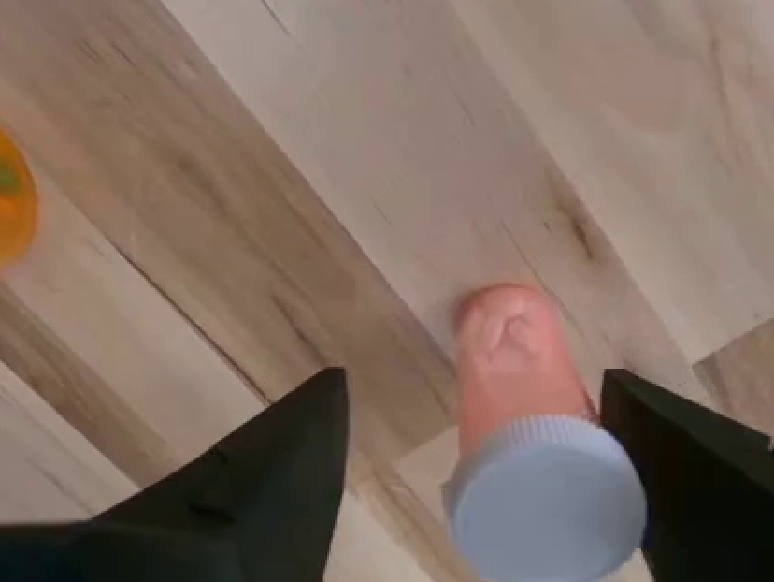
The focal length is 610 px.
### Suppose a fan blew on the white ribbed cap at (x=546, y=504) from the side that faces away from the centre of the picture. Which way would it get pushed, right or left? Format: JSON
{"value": "left"}

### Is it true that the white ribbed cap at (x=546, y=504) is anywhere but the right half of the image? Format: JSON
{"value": "no"}

